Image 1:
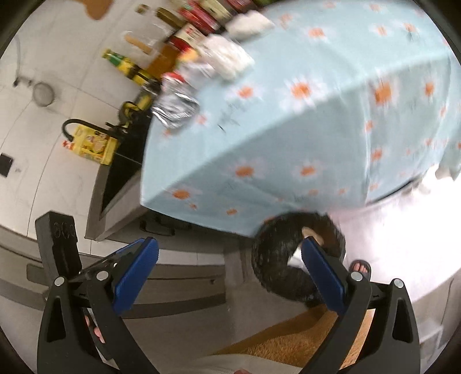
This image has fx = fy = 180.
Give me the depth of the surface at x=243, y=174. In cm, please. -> around 23.6 cm
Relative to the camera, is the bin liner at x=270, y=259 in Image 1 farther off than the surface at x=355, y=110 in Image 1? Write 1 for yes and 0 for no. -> 1
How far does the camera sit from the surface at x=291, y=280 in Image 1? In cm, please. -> around 44.9 cm
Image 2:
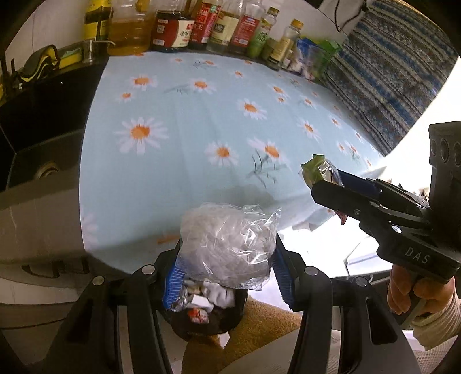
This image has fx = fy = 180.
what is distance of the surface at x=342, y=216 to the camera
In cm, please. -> around 13.1 cm
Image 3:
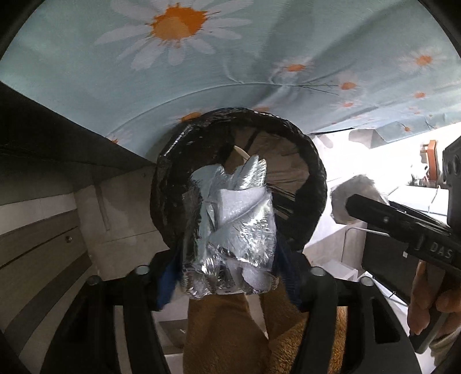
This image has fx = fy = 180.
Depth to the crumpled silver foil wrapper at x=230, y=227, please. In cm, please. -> around 8.1 cm
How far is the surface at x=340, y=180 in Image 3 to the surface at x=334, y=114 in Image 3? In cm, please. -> around 84.1 cm
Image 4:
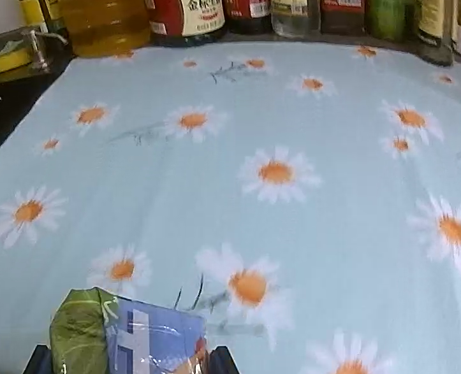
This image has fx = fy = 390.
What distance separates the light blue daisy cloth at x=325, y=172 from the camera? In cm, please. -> around 27.9 cm
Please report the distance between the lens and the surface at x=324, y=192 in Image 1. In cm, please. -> around 32.2 cm
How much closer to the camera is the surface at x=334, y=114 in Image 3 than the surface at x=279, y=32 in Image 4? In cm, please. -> 24.4 cm
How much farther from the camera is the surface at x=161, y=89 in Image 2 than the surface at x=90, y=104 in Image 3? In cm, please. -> 16.1 cm
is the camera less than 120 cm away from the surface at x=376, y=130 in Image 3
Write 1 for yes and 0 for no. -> 1
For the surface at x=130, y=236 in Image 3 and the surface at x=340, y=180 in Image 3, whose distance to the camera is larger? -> the surface at x=340, y=180 in Image 3
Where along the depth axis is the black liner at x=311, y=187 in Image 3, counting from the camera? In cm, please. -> around 27.1 cm
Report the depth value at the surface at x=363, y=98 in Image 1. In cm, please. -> around 11.9 cm
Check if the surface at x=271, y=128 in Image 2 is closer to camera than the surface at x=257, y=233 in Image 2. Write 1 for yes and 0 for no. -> 0
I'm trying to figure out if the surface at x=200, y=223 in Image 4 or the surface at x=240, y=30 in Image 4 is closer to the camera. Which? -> the surface at x=200, y=223 in Image 4
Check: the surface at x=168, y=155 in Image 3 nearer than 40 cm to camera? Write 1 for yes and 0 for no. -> 1
